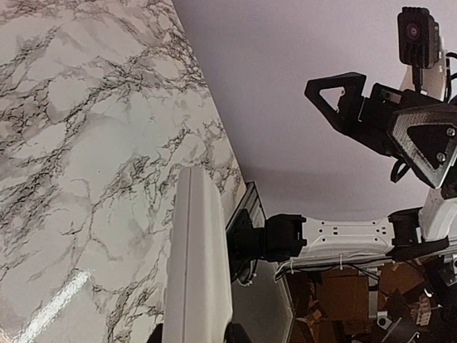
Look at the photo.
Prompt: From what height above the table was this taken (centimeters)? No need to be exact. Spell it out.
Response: twenty-six centimetres

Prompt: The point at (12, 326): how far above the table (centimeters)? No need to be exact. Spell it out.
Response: zero centimetres

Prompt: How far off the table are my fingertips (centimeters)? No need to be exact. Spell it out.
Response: twenty-one centimetres

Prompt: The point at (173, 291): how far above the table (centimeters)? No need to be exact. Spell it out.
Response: twenty-one centimetres

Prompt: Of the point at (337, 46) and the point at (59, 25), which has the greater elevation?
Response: the point at (337, 46)

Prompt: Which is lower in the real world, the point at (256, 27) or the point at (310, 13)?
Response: the point at (256, 27)

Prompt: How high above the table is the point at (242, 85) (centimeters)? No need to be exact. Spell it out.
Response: seven centimetres

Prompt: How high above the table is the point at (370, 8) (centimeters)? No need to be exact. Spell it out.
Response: forty-one centimetres

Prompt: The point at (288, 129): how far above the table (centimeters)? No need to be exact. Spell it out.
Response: fourteen centimetres

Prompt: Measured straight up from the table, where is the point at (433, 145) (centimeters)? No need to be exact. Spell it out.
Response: thirty-four centimetres

